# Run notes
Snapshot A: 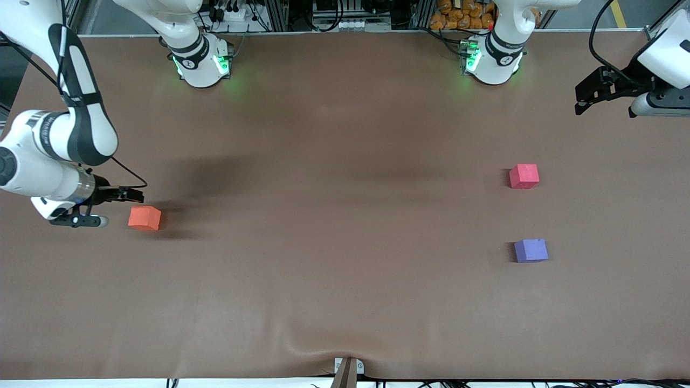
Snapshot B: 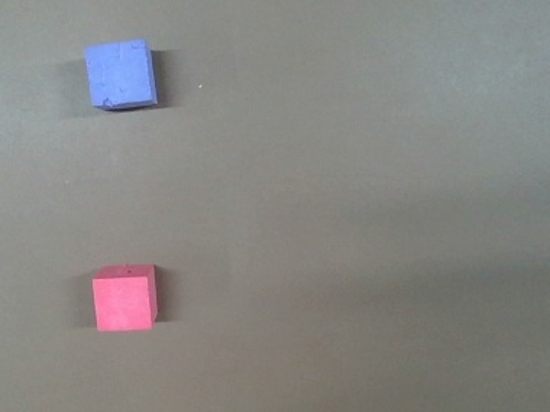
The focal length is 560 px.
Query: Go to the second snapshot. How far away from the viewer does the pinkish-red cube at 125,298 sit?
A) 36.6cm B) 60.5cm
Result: B) 60.5cm
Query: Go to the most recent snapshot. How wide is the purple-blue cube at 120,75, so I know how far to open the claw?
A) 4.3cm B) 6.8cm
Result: B) 6.8cm
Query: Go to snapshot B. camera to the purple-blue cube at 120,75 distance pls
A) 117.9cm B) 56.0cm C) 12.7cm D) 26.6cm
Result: B) 56.0cm
